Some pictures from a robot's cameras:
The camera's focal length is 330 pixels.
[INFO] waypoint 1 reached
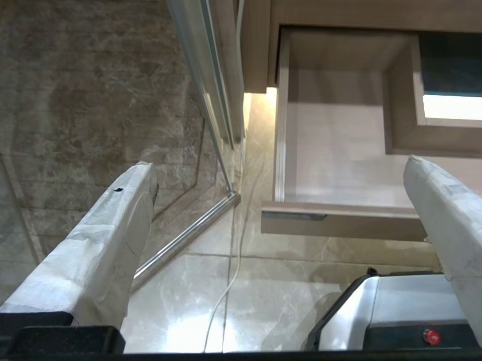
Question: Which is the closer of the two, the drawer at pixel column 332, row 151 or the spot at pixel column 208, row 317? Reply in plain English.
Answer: The drawer at pixel column 332, row 151 is in front.

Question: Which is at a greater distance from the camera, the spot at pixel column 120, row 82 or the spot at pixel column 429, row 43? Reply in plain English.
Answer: the spot at pixel column 120, row 82

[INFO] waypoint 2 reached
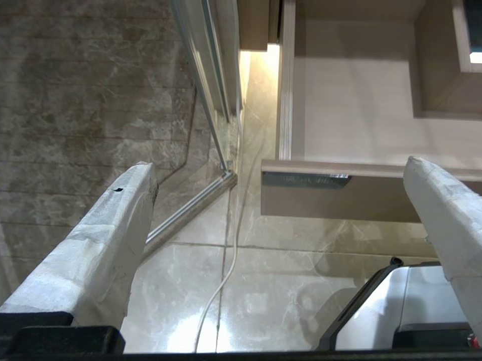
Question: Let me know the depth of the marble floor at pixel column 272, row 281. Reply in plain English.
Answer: The camera is 26.5 in from the marble floor at pixel column 272, row 281.

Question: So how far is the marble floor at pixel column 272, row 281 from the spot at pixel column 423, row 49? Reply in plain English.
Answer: Somewhere around 20.1 in.

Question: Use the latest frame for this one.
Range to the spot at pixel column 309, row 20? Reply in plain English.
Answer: About 23.1 in.

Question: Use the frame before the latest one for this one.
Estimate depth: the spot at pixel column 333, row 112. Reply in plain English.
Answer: 26.8 in.

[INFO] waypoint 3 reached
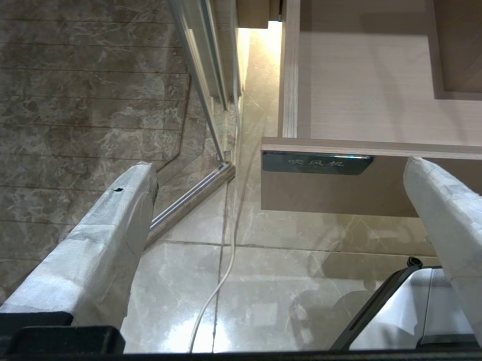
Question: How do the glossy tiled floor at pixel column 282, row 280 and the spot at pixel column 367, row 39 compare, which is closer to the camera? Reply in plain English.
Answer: The spot at pixel column 367, row 39 sits closer.

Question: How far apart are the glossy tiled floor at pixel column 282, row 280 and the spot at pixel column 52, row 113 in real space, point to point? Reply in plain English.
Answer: About 23.5 in apart.

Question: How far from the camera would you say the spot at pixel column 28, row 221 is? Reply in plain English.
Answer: I'd say 25.0 in.

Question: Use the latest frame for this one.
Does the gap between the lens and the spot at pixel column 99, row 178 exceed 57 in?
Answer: No.

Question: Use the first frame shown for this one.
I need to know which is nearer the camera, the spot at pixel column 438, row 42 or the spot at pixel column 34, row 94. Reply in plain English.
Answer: The spot at pixel column 438, row 42 is closer.

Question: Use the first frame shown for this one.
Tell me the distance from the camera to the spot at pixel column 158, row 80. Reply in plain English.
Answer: Its depth is about 37.7 in.

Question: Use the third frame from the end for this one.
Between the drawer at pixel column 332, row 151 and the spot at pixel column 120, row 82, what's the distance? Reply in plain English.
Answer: Roughly 25.7 in.

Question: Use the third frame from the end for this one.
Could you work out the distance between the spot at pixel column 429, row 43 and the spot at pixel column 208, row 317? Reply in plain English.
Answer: ~32.0 in

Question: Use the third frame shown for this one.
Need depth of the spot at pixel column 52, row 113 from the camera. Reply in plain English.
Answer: Looks like 28.0 in.

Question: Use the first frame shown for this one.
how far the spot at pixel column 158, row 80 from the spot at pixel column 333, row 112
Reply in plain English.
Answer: Close to 21.1 in.

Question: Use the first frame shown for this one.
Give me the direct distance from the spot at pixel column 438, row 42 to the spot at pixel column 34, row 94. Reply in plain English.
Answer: My estimate is 41.7 in.

